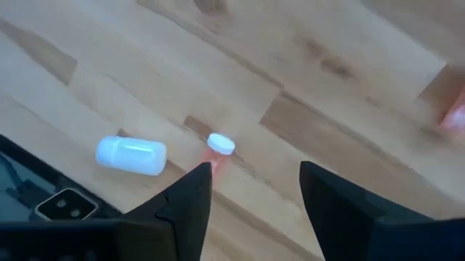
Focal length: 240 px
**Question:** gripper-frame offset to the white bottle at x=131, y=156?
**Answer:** 112 mm left, 48 mm down, 107 mm forward

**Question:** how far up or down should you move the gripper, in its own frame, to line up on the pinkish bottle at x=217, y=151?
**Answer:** 44 mm down

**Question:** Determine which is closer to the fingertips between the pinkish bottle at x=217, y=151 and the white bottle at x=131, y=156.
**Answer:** The pinkish bottle

